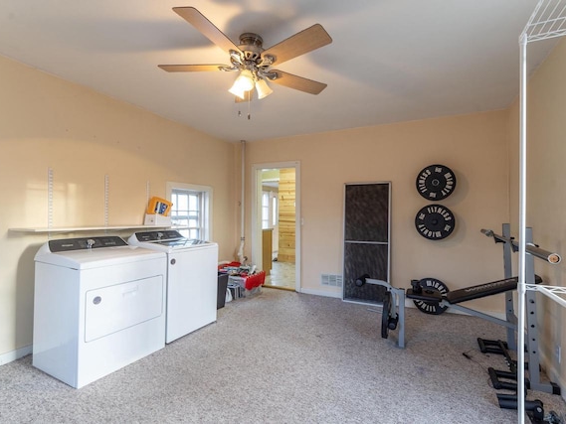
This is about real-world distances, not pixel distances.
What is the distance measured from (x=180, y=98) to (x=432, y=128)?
10.2 ft

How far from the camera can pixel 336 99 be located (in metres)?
3.05

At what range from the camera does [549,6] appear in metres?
1.66

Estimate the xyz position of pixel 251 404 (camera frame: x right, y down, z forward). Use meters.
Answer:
(-0.21, 1.30, 1.90)

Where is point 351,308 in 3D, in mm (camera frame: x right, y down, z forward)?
(933, 1298, 3728)

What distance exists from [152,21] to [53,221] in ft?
6.60

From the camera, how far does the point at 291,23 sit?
73.6 inches

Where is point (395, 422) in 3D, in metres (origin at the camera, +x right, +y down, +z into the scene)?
(0.70, 1.31, 1.71)

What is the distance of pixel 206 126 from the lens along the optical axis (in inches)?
162

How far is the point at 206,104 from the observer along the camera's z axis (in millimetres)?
3273

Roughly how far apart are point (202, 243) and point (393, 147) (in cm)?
280

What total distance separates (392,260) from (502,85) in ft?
7.57

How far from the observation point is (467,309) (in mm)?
2321

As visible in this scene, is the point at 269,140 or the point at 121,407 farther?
the point at 269,140

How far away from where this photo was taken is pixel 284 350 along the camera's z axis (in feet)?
8.58

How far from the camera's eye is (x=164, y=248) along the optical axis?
2812 mm

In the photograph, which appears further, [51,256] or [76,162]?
[76,162]

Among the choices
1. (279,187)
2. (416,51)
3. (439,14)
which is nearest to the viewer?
(439,14)

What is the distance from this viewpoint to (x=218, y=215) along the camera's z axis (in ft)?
15.4

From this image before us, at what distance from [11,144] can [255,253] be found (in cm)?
330

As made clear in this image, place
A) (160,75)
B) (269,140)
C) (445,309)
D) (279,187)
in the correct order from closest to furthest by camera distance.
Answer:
(160,75)
(445,309)
(269,140)
(279,187)

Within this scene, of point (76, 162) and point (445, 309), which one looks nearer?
point (76, 162)

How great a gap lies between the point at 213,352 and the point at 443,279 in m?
2.86
